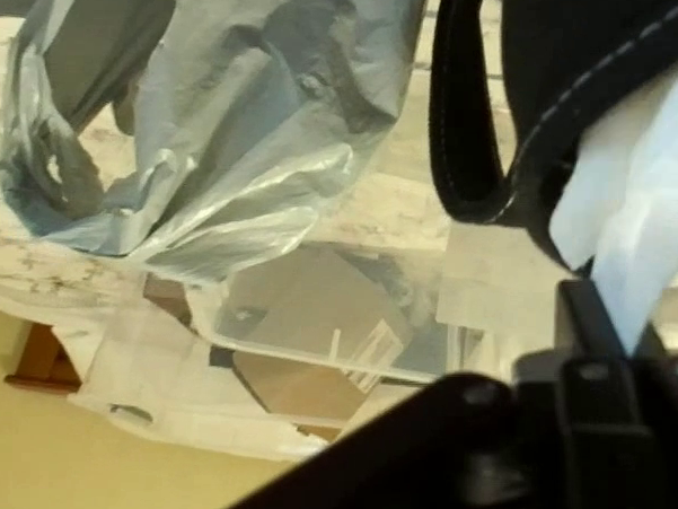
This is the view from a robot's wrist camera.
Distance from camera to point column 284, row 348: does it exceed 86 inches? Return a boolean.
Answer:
false
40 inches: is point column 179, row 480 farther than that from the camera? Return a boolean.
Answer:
true
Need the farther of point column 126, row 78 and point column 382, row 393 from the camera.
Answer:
point column 382, row 393
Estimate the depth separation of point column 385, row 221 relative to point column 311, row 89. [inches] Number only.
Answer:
32.1
